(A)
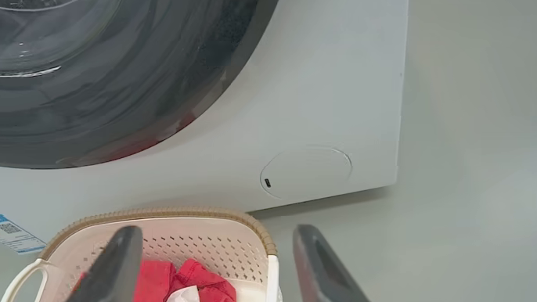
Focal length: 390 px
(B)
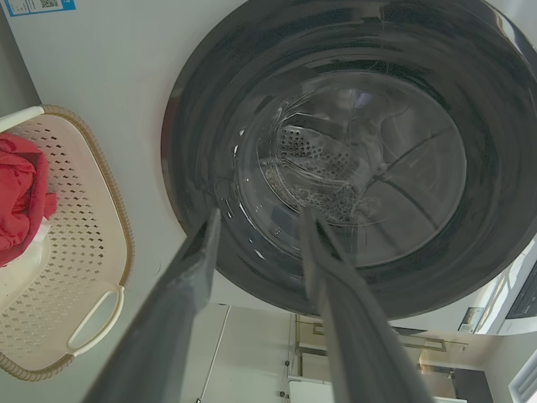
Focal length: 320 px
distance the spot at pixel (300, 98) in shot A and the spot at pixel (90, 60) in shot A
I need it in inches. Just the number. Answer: 7.8
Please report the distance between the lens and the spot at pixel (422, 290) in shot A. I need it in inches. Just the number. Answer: 17.7
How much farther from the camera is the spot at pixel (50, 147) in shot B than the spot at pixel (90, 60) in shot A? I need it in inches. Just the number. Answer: 3.0
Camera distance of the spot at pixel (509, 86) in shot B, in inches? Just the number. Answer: 12.4
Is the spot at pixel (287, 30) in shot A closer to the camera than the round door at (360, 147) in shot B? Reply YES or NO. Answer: YES
